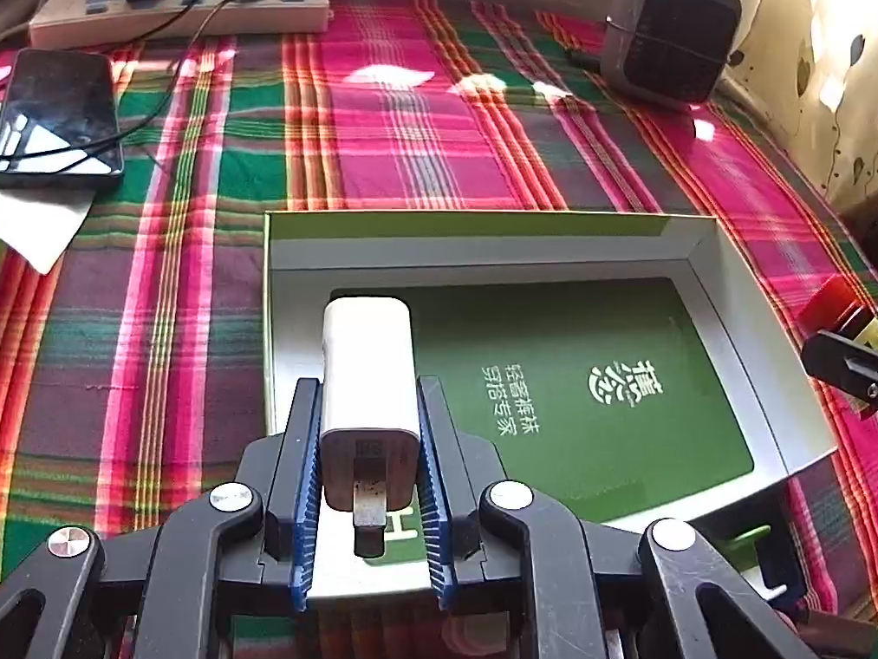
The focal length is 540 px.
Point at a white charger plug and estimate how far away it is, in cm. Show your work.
Pixel: (369, 378)
Opposite edges: (321, 428), (419, 428)
Size in the image = 419 − 321 = 98 px
Physical size ≈ 1.8 cm
Depth = focal length × physical size ÷ size in the image = 540 × 1.8 ÷ 98 = 9.9 cm
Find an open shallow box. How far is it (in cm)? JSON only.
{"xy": [725, 265], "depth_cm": 24.4}
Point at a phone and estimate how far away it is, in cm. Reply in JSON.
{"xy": [57, 118], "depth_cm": 26.9}
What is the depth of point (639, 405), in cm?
20.8
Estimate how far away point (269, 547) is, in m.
0.070
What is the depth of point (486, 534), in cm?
7.3
